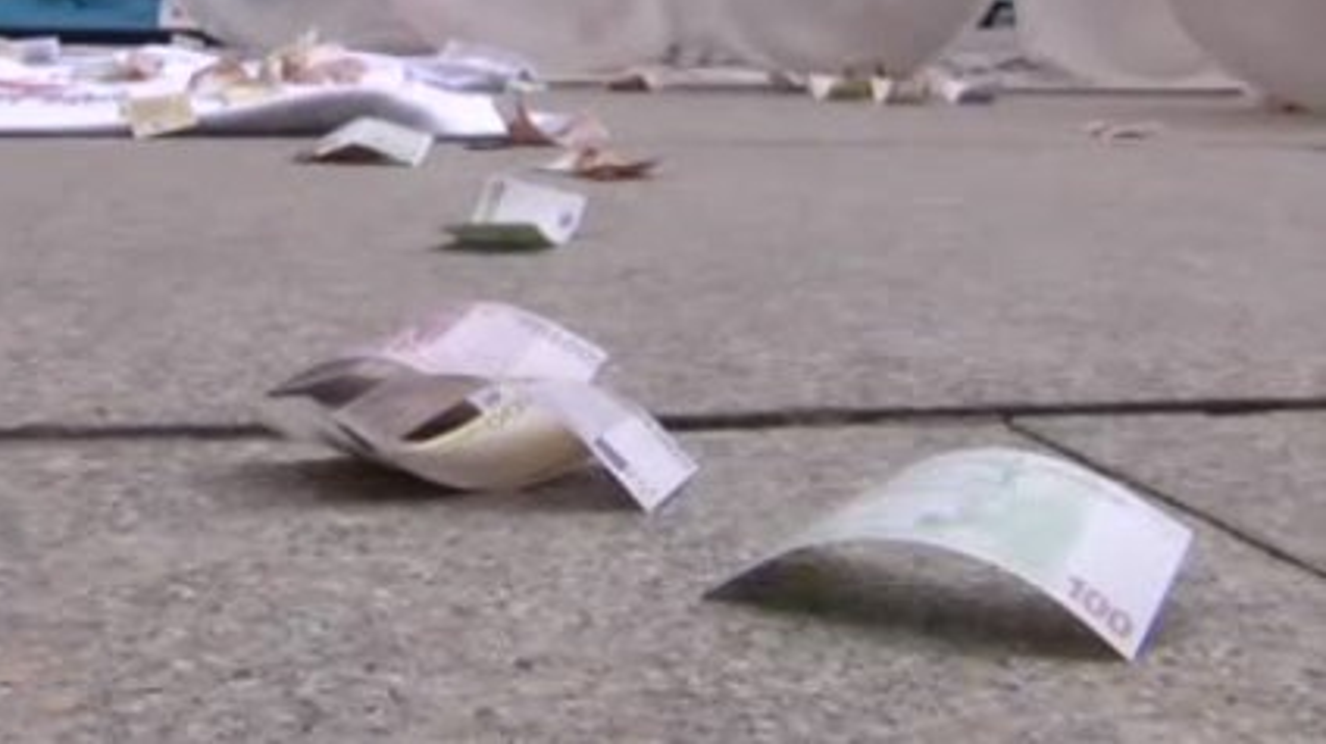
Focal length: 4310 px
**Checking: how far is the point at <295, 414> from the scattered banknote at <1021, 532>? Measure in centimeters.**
about 24.7 cm

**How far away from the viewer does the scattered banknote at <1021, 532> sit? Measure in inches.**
about 50.0 in

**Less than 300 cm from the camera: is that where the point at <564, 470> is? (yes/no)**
yes

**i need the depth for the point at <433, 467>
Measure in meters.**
about 1.355 m

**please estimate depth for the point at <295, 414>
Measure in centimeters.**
about 138.9 cm

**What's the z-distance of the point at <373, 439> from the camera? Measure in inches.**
about 53.7 in

